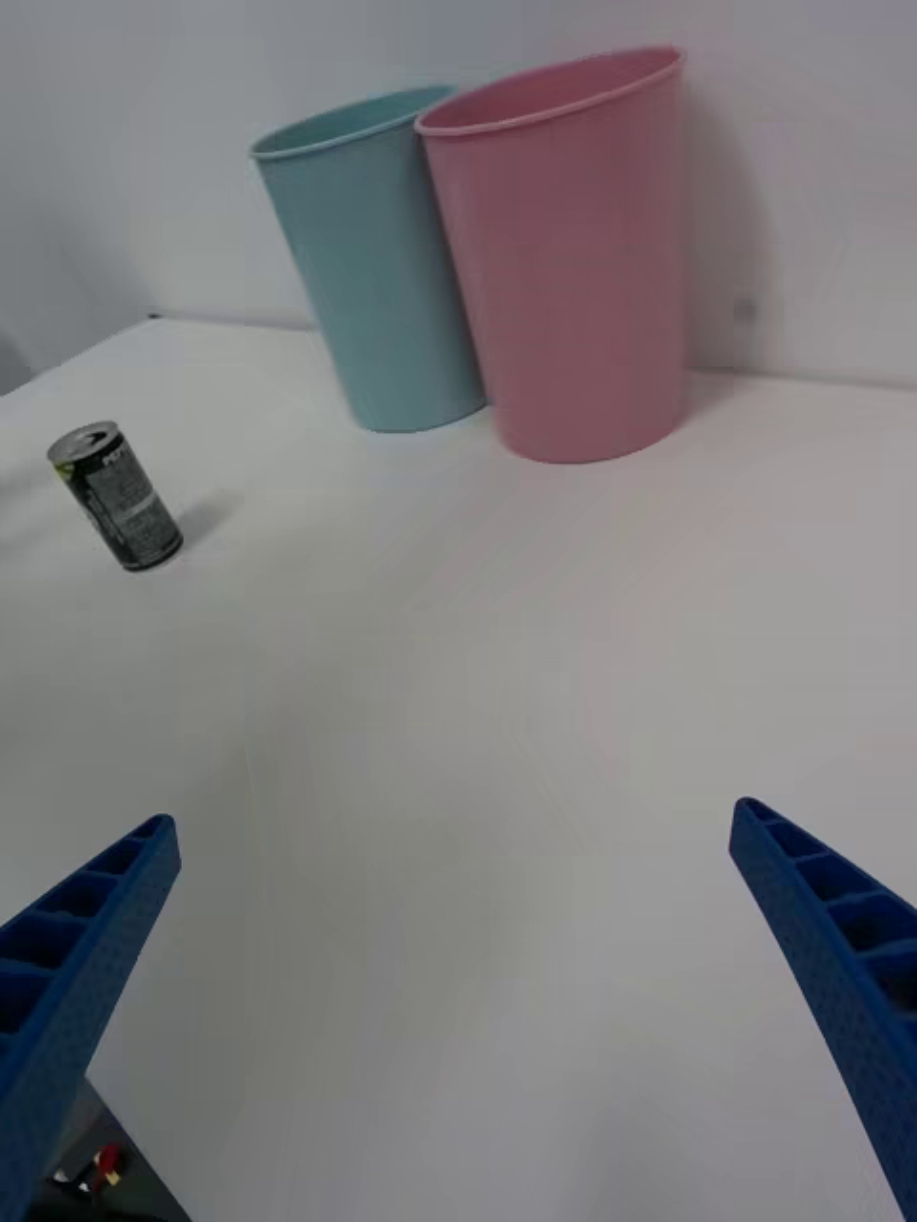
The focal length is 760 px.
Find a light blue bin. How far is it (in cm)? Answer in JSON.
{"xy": [375, 258], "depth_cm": 54.6}
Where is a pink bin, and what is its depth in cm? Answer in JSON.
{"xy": [570, 251], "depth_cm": 44.4}
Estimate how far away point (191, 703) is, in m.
0.450
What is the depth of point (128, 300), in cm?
112.3
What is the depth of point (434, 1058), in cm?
27.4
